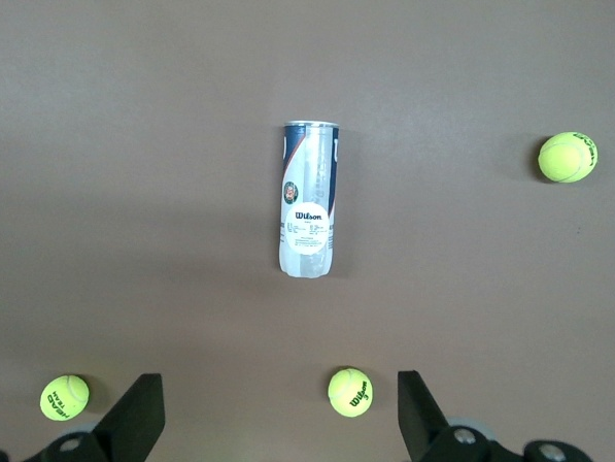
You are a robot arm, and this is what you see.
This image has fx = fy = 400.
[INFO] 3D distance between the spot at column 173, row 228 and the spot at column 175, row 166: 9 cm
[INFO] the spot at column 605, row 356 camera distance: 60 cm
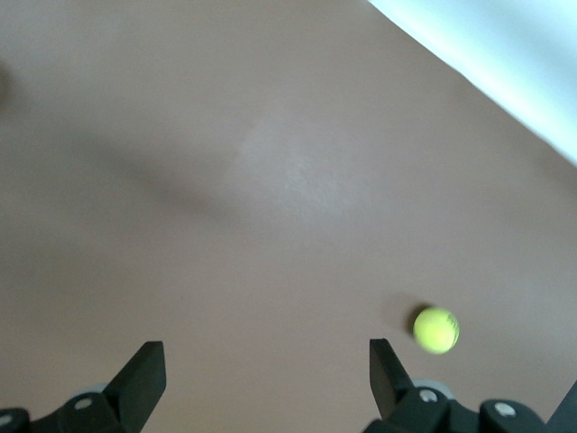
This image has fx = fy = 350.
[INFO] 3D distance between the spot at column 284, row 326 and the spot at column 255, row 222: 17 cm
[INFO] the spot at column 53, row 255 camera distance: 48 cm
